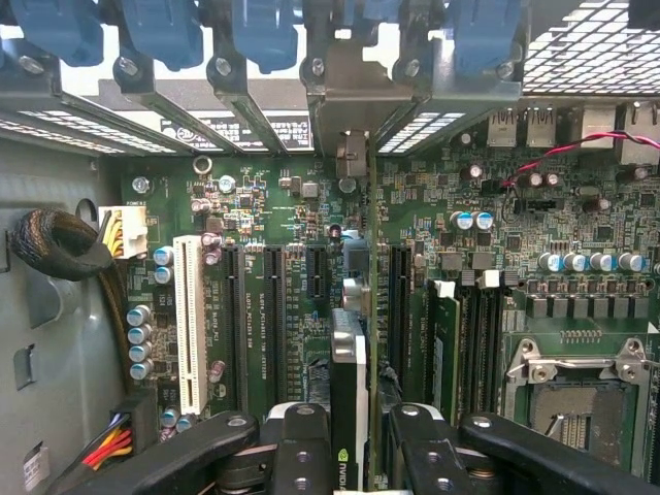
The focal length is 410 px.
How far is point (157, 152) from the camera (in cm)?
18.0
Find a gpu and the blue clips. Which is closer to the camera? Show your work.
Gpu: pixel (350, 376), depth ≈ 13.4 cm
Blue clips: pixel (263, 31), depth ≈ 7.5 cm
Compare the depths: 7.5 < 13.4
Closer: blue clips
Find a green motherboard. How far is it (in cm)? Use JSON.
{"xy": [269, 206], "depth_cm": 19.9}
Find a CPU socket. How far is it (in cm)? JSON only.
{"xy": [583, 383], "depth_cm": 20.9}
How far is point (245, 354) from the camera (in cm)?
20.6
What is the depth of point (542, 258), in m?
0.201
